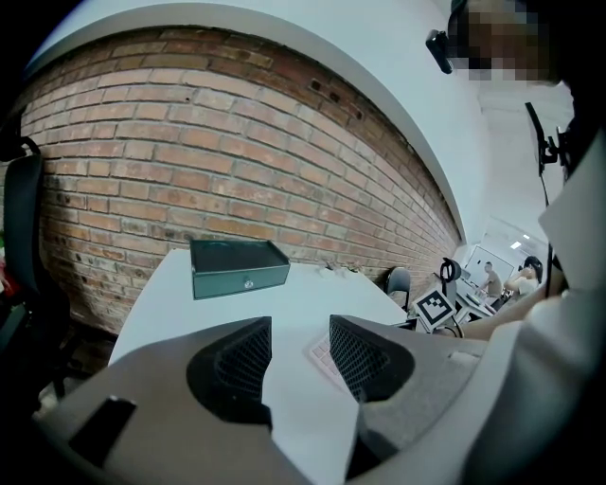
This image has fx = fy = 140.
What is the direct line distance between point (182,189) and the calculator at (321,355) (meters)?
0.56

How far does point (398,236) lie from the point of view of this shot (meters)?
0.83

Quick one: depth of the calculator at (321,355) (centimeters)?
24

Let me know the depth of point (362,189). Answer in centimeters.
58

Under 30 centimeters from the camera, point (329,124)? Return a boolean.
false

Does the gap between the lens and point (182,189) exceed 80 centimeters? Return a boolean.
false

